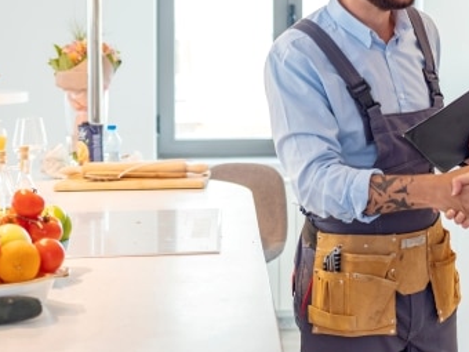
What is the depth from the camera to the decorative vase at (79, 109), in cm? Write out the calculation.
Opposite edges: (75, 66), (74, 150)
Real size across the line of sight ≈ 30.7 cm
Apparent size = sqrt((75 - 74)^2 + (150 - 66)^2) = 84 px
Focal length ≈ 1160 px
Distance from the camera = focal length * real size / apparent size = 1160 * 30.7 / 84 = 424.0 cm
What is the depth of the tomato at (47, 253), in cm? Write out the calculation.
Opposite edges: (48, 237), (48, 274)
Real size across the line of sight ≈ 5.7 cm
Apparent size = 274 - 237 = 37 px
Distance from the camera = focal length * real size / apparent size = 1160 * 5.7 / 37 = 178.7 cm
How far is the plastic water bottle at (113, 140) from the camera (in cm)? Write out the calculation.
Opposite edges: (111, 123), (111, 162)
Real size across the line of sight ≈ 13.4 cm
Apparent size = 162 - 123 = 39 px
Distance from the camera = focal length * real size / apparent size = 1160 * 13.4 / 39 = 398.6 cm
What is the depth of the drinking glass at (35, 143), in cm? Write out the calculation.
Opposite edges: (43, 118), (31, 174)
Real size across the line of sight ≈ 15.8 cm
Apparent size = sqrt((43 - 31)^2 + (174 - 118)^2) = 57 px
Distance from the camera = focal length * real size / apparent size = 1160 * 15.8 / 57 = 321.5 cm
